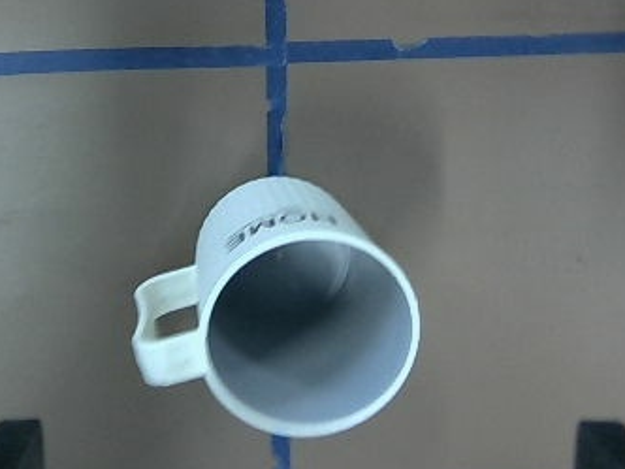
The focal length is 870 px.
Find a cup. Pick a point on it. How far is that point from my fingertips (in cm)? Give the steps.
Where the fingertips would meet: at (302, 443), depth ≈ 16.0 cm
Cup: at (290, 371), depth ≈ 37.3 cm
Forward = object depth − fingertip depth = 37.3 − 16.0 = 21.3 cm
Right of the fingertips ≈ 1.2 cm
Down from the fingertips ≈ 4.6 cm
Distance = √(forward² + right² + down²) = √(21.3² + 1.2² + 4.6²) = 21.8 cm
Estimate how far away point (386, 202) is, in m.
0.422
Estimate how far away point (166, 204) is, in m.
0.412
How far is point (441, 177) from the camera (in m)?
0.422
